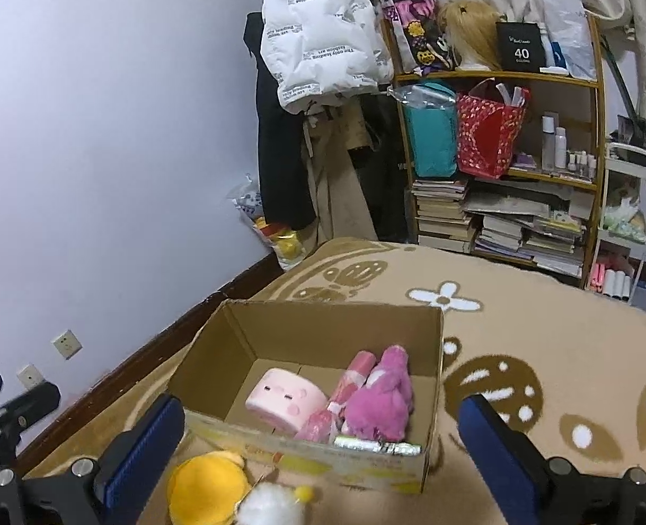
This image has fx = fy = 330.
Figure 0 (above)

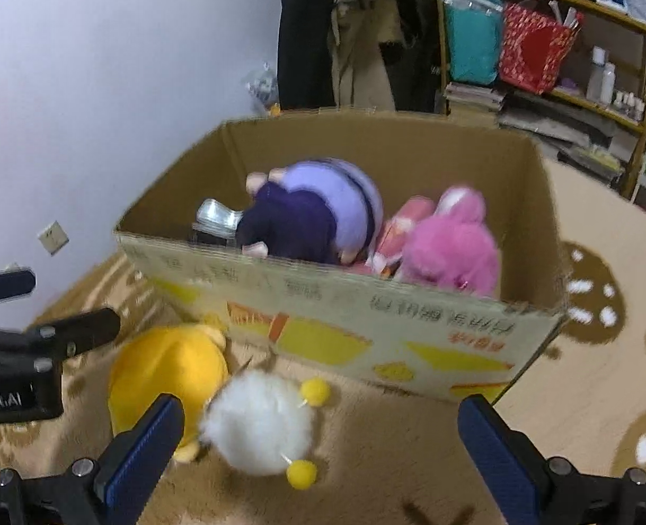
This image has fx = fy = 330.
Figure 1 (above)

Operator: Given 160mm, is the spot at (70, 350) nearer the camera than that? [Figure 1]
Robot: Yep
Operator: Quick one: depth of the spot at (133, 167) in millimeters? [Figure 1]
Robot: Approximately 949mm.
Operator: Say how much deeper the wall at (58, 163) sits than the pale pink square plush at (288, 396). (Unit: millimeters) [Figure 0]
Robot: About 473mm further away.
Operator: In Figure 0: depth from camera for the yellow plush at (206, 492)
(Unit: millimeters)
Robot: Roughly 236mm from the viewpoint.
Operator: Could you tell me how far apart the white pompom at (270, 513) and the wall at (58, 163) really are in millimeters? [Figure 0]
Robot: Straight line: 1143mm.
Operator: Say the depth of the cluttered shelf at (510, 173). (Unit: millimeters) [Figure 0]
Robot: Its depth is about 903mm.
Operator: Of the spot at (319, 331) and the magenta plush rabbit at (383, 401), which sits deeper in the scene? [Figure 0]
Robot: Farther: the spot at (319, 331)
